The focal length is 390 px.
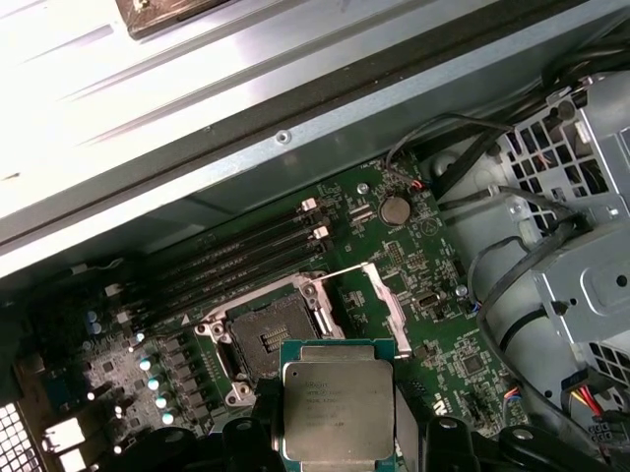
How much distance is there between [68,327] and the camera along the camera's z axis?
0.924 ft

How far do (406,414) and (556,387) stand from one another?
0.224 m

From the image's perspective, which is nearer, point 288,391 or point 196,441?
point 196,441

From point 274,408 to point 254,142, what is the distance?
8.9 centimetres

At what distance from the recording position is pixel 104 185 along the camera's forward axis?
0.133 m

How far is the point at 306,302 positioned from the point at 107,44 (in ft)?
0.812

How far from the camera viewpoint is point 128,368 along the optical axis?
0.921 feet

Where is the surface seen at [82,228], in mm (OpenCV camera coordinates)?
(-80, -4, 133)

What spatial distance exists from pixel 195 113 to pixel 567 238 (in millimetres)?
260

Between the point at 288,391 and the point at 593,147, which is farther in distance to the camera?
the point at 593,147

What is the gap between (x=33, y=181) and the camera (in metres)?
0.295

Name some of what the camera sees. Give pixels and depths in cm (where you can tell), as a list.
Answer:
- cpu cover (395, 307): 25.8 cm
- thin wire lever (340, 271)

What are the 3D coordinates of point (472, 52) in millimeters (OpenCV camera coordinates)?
(53, -63, 129)

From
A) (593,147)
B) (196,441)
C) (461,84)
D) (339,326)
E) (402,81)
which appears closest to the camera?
(196,441)

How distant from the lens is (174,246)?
281mm

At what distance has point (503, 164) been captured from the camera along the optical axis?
11.40 inches

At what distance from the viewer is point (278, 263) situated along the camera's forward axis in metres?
0.278

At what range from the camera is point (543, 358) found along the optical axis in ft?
0.933
